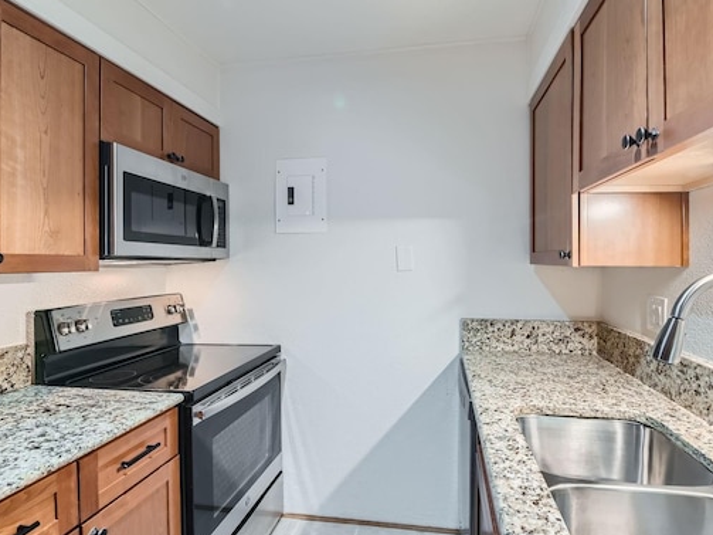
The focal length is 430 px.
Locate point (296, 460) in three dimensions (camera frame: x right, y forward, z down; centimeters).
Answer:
(-29, 221, 96)

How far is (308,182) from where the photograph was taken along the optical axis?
215cm

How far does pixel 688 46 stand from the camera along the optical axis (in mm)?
731

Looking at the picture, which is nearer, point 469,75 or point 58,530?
point 58,530

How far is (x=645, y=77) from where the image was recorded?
88cm

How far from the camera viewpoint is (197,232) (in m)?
1.97

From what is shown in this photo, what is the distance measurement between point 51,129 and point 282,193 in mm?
998

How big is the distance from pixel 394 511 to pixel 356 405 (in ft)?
1.76

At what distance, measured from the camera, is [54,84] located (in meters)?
1.38

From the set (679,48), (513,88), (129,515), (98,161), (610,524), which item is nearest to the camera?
(679,48)

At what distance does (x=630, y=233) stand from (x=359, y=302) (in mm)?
1209

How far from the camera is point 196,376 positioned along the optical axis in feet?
5.55

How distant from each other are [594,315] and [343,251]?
1.20 meters

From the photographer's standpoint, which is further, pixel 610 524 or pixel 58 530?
pixel 58 530

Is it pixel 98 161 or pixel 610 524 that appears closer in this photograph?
pixel 610 524

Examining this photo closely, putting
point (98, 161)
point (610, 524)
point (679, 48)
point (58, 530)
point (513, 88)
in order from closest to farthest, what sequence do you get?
1. point (679, 48)
2. point (610, 524)
3. point (58, 530)
4. point (98, 161)
5. point (513, 88)

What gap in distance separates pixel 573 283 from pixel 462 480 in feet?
3.28

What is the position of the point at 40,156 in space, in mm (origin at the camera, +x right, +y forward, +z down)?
(-941, 1338, -332)

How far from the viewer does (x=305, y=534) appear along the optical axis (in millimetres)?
2079

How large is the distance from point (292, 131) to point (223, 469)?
1542mm

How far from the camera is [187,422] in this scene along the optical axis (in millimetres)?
1501

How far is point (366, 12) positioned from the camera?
68.7 inches

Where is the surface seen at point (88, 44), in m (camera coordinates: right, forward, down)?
(-0.89, 1.47, -0.74)
